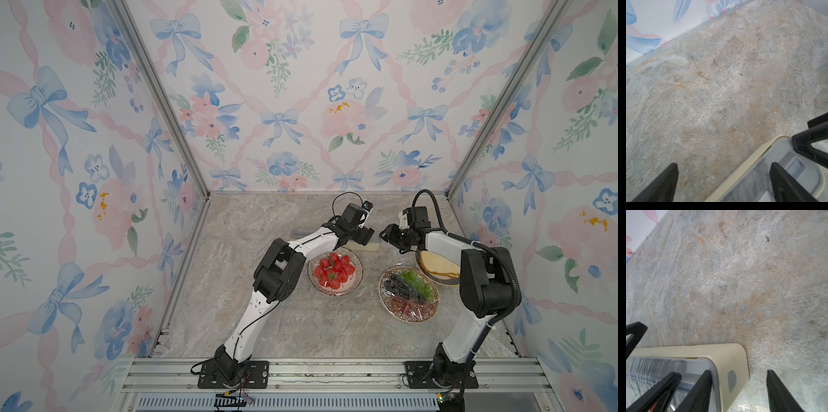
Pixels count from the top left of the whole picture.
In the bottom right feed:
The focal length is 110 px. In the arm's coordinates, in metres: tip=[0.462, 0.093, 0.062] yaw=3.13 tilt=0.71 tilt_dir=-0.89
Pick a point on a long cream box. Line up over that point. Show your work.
Long cream box: at (727, 352)
Spot straight below the gripper: (762, 358)
Error right in the picture ~ -0.026 m
Error up in the picture ~ 0.011 m
Picture right, in the arm's axes = (cos(yaw), sin(yaw)) = (cos(3.13), sin(3.13)) = (-1.000, 0.012)
Picture up, in the arm's axes = (-sin(yaw), cos(yaw)) = (-0.012, -1.000)
Move = error right * picture right + error up * picture up = -0.026 * (-1.000, 0.012) + 0.011 * (-0.012, -1.000) = (0.026, -0.011) m
Target = tip + move = (0.462, 0.093) + (0.026, -0.011) = (0.488, 0.082) m
Distance to move = sqrt(0.026**2 + (-0.011)**2) = 0.028 m
Lined up before the move (within 0.02 m)? 0.028 >= 0.02, so no
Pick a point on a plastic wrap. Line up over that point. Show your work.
Plastic wrap: at (647, 368)
Spot straight below the gripper: (762, 358)
Error right in the picture ~ -0.135 m
Error up in the picture ~ -0.017 m
Picture right, in the arm's axes = (cos(yaw), sin(yaw)) = (cos(3.13), sin(3.13)) = (-1.000, 0.012)
Picture up, in the arm's axes = (-sin(yaw), cos(yaw)) = (-0.012, -1.000)
Move = error right * picture right + error up * picture up = -0.135 * (-1.000, 0.012) + (-0.017) * (-0.012, -1.000) = (0.135, 0.015) m
Target = tip + move = (0.462, 0.093) + (0.135, 0.015) = (0.597, 0.108) m
Distance to move = sqrt(0.135**2 + 0.015**2) = 0.136 m
Lined up before the move (within 0.02 m)? 0.136 >= 0.02, so no
